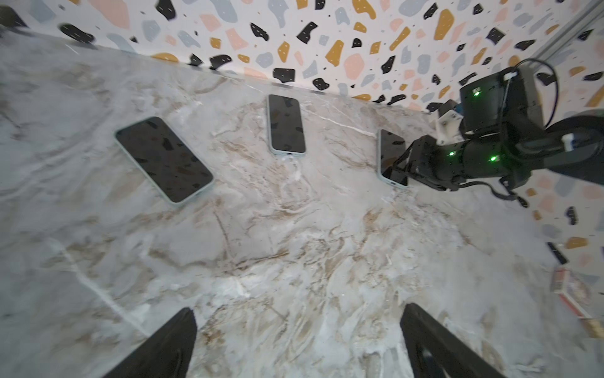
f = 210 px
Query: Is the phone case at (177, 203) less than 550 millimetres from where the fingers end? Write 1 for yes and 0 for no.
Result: 1
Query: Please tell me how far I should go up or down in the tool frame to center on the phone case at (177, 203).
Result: down by 51 millimetres
